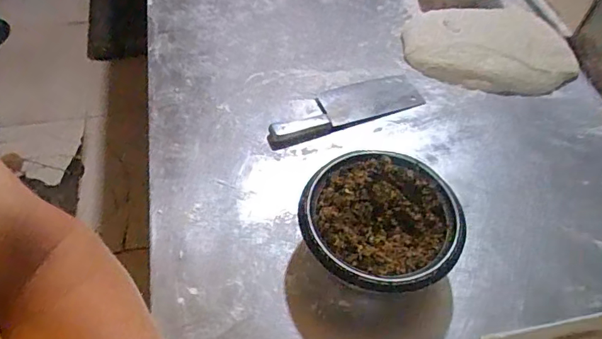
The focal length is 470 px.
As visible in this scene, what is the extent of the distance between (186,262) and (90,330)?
0.987ft

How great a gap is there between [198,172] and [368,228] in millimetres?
275

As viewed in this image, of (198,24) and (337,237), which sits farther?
(198,24)

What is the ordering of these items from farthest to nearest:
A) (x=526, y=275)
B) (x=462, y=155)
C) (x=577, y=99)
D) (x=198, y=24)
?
(x=198, y=24)
(x=577, y=99)
(x=462, y=155)
(x=526, y=275)

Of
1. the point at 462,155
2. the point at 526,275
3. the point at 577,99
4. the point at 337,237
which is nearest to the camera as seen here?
the point at 337,237

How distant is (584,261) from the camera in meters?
0.63

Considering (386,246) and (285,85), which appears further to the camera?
(285,85)

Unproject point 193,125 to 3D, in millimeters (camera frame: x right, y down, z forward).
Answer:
(-172, -71, 748)

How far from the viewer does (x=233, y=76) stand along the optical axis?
0.83m

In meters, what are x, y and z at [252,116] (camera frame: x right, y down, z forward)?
(-0.079, -0.086, 0.771)

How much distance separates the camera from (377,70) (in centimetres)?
81.3

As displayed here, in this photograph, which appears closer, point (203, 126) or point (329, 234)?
point (329, 234)

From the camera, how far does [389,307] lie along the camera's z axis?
0.59 meters

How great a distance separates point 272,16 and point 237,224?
18.02 inches

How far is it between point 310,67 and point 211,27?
0.21 metres

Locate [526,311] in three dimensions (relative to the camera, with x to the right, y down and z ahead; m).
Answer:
(0.282, 0.177, 0.588)

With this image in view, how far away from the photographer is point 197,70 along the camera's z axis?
2.730 ft

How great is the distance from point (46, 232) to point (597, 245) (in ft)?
2.22

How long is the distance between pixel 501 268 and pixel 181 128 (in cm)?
51.1

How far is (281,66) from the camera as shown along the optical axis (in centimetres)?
83.4

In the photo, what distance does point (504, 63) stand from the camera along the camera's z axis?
79.3cm

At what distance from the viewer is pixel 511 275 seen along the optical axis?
0.62 meters

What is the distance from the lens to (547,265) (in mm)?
629
